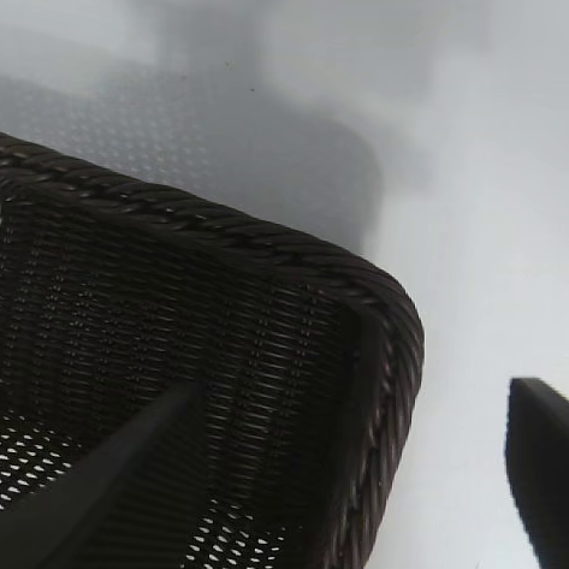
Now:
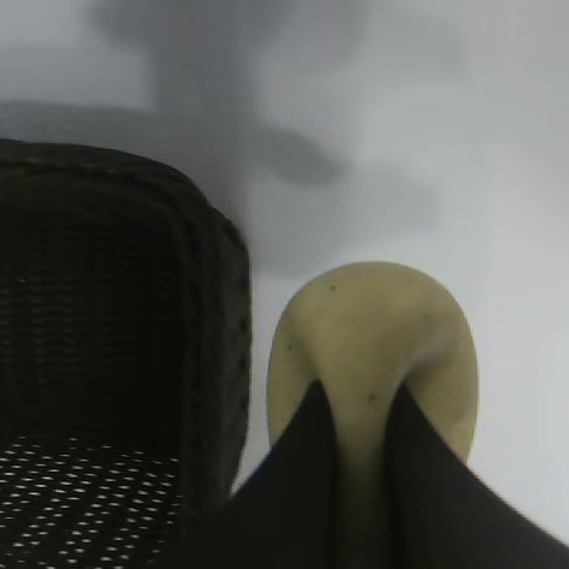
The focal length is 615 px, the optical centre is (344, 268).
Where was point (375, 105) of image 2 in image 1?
[534, 214]
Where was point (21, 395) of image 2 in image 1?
[100, 415]
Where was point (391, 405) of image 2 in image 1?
on the gripper
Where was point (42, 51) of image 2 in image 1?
[199, 76]
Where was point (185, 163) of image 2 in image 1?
[324, 222]
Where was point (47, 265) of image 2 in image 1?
[159, 291]
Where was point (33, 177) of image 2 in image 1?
[234, 246]
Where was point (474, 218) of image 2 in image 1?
out of view
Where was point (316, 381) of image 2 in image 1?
on the gripper
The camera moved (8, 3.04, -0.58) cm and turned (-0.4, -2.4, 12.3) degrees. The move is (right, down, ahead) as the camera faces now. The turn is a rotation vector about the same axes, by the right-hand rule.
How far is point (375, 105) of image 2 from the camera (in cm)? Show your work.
Same point in image 1: (534, 214)
Lens distortion: small
Without the rotation = (534, 214) rotated by (0.4, 2.4, -12.3) degrees = (546, 166)
Disparity in x = 546 - 375 = 171 px
Pixels from centre = 546 - 344 = 202 px
Depth = (focal length * move right - pixels from centre * move ahead) / disparity = (615 * 8 - 202 * (-0.58)) / 171 = (4920 - (-117.16)) / 171 = 5037.16 / 171 = 29.5 cm
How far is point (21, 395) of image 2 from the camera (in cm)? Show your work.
Same point in image 1: (100, 415)
Lens distortion: small
Without the rotation = (100, 415) rotated by (0.4, 2.4, -12.3) degrees = (165, 453)
Disparity in x = 165 - 21 = 144 px
Pixels from centre = 165 - 344 = -179 px
Depth = (focal length * move right - pixels from centre * move ahead) / disparity = (615 * 8 - (-179) * (-0.58)) / 144 = (4920 - 103.82) / 144 = 4816.18 / 144 = 33.4 cm
